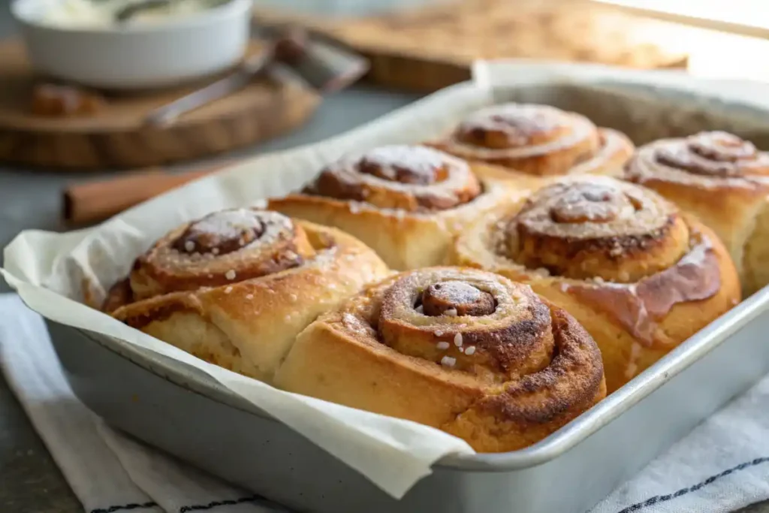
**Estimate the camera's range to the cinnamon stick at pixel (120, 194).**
The camera is 67.6 centimetres from the cinnamon stick at pixel (120, 194).

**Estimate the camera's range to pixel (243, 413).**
The camera is 46.6 centimetres from pixel (243, 413).

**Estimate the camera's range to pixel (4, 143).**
The camera is 75.3 centimetres from pixel (4, 143).

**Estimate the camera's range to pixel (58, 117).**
The camera is 75.3 centimetres from pixel (58, 117).

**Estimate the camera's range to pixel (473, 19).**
The camera is 90.1 centimetres from pixel (473, 19).

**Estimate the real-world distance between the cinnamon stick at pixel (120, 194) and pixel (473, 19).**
My estimate is 30.4 centimetres.

